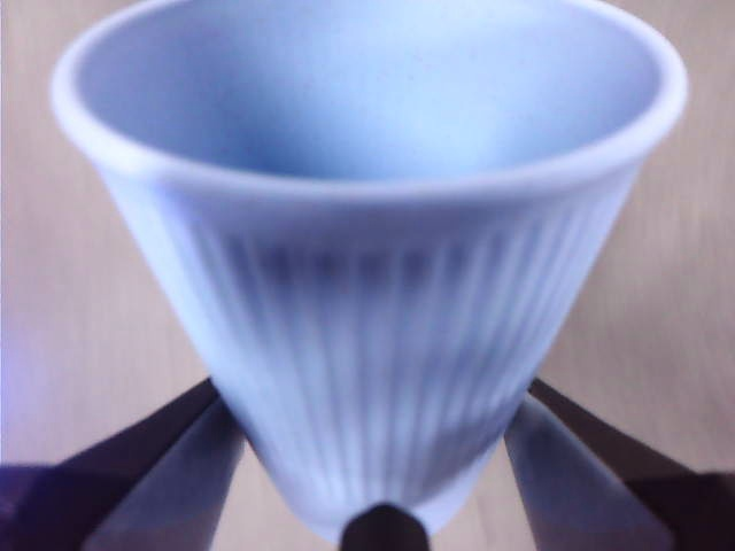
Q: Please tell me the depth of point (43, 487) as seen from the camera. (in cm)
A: The depth is 7.3 cm.
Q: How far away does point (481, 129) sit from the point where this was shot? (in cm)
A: About 10.7 cm from the camera.
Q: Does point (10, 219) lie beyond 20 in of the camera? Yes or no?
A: No
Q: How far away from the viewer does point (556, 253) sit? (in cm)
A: Roughly 6.2 cm.
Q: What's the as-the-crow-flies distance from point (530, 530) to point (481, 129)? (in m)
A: Best guess: 0.177 m.
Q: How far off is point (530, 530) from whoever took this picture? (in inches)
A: Estimated at 8.4 in.
